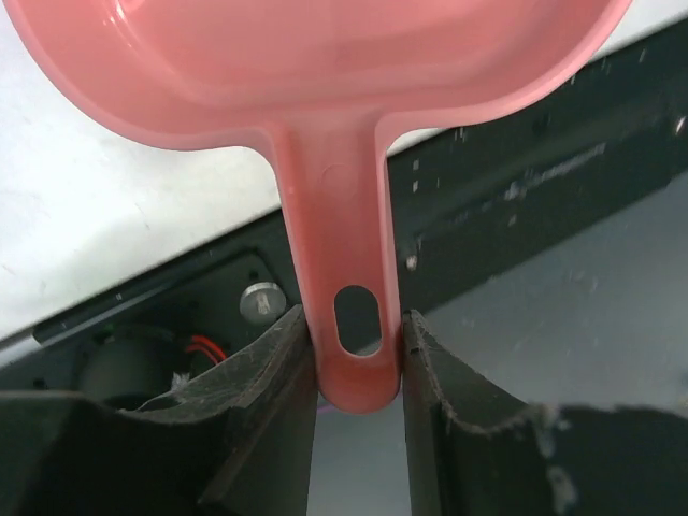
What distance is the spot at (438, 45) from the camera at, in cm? About 12.0 centimeters
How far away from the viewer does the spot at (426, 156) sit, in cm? About 29.8 centimeters
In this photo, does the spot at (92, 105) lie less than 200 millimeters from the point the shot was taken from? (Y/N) Y
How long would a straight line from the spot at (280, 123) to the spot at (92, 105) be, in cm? About 4.1 centimeters
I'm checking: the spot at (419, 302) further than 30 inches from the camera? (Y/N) N
